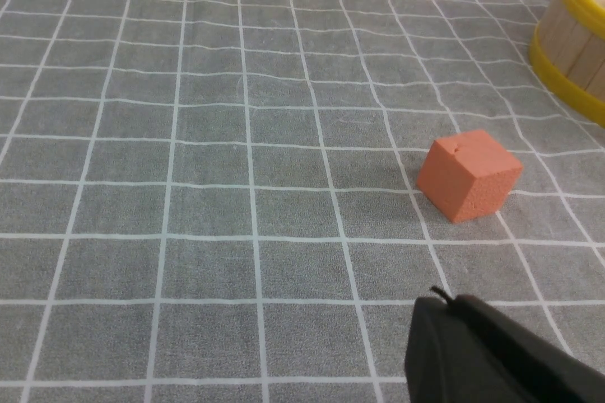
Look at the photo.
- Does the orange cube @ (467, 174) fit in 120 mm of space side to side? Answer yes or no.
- Yes
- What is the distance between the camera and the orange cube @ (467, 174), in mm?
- 273 mm
